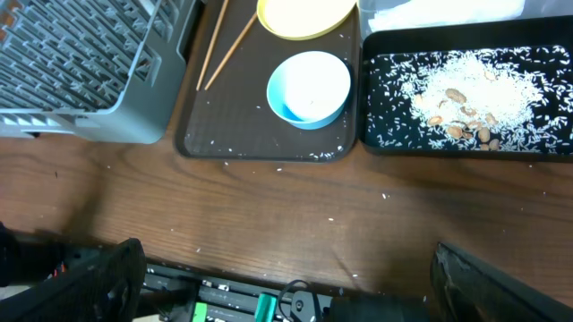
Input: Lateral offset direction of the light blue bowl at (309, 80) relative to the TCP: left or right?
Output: Right.
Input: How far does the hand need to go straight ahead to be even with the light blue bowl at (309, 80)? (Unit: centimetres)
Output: 38.8 cm.
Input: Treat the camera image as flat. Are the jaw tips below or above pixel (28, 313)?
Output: Above.
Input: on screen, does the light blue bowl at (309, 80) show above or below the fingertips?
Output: Above.
